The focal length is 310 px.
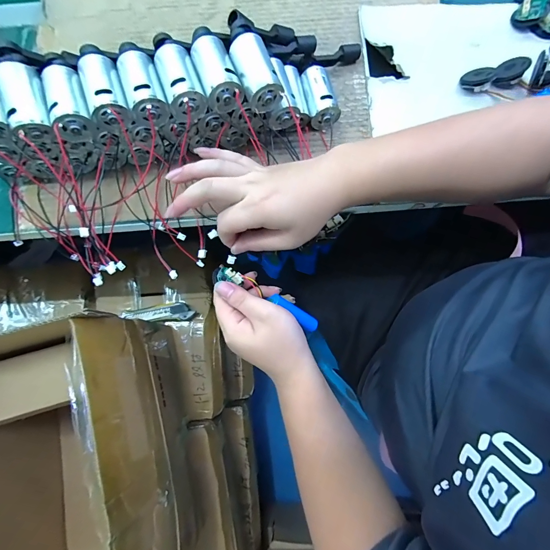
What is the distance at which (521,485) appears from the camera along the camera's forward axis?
16.9 cm

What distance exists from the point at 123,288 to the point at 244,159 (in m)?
0.421

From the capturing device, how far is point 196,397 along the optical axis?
0.565 meters

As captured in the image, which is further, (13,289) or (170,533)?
(13,289)

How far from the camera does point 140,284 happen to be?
0.599 meters

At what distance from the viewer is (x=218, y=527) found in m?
0.512

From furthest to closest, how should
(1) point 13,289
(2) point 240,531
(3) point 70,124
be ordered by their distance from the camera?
(2) point 240,531
(1) point 13,289
(3) point 70,124

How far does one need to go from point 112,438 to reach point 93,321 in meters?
0.128

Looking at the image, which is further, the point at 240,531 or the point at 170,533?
the point at 240,531

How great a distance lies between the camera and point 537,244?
0.434 metres

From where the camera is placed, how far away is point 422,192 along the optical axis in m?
0.289

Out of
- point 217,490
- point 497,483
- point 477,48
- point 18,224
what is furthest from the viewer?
point 217,490

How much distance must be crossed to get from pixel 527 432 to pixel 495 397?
3.6 centimetres

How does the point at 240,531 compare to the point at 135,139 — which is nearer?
the point at 135,139

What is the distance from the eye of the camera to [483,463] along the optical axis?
0.193 meters

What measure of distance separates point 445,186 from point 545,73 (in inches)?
8.91

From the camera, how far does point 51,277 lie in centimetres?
59.9

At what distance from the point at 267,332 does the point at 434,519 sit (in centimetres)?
18.1

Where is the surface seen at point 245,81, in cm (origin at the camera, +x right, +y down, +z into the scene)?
(-2.8, -18.1, 28.7)

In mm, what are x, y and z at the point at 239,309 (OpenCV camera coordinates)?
(-36, 36, 311)

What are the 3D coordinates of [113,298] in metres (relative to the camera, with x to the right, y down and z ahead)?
(-0.314, 0.045, 0.593)

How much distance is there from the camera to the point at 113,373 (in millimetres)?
354

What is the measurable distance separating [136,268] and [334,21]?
0.515m
